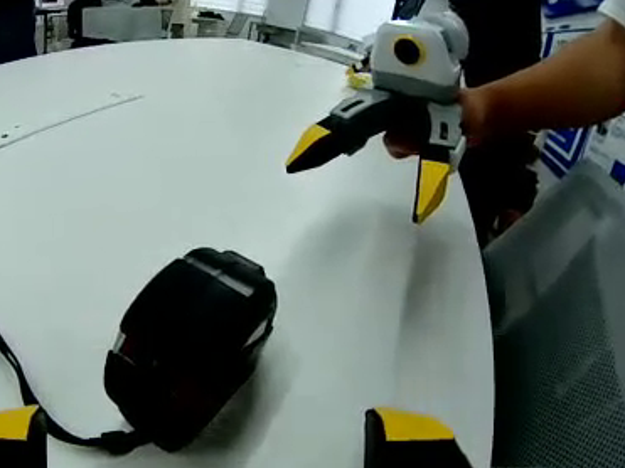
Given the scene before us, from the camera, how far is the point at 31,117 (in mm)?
373

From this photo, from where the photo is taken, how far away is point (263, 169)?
16.08 inches

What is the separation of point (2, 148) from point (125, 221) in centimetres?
22.9

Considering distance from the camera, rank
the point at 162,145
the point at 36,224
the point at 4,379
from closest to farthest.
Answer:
1. the point at 4,379
2. the point at 36,224
3. the point at 162,145

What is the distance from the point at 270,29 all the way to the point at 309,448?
5.731 m

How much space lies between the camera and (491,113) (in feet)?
1.073

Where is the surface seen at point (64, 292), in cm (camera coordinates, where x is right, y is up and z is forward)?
(-15.7, -3.7, 18.5)

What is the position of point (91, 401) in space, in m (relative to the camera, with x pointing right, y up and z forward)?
(-0.108, -0.087, 0.140)

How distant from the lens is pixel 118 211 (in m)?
0.268

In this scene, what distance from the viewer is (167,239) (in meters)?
0.259

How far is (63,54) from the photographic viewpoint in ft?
2.442

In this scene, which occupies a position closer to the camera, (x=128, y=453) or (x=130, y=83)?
(x=128, y=453)

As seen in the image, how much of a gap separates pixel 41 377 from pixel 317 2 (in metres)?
5.868

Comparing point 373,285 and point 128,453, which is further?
point 373,285

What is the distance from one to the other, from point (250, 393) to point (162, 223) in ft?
0.535

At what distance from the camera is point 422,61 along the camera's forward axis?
0.845ft

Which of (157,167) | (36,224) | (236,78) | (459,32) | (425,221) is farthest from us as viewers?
(236,78)

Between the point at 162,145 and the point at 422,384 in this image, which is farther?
the point at 162,145

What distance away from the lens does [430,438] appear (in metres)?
0.089

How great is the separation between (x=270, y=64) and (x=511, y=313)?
1070mm

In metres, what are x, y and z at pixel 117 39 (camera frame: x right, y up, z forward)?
(-0.952, 1.061, 1.465)

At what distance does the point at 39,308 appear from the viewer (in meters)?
0.168

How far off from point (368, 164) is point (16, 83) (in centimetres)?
70.4
